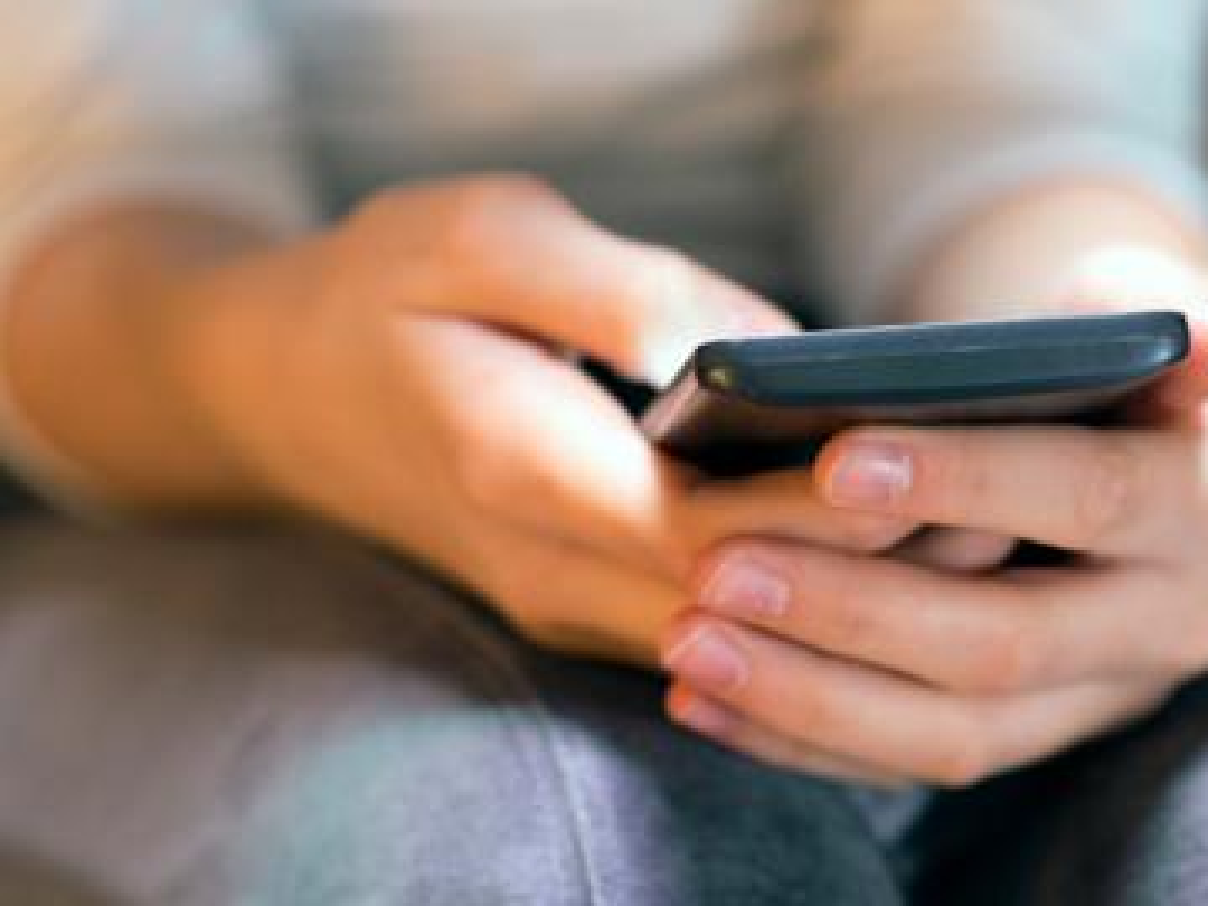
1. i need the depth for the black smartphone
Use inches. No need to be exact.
16 inches
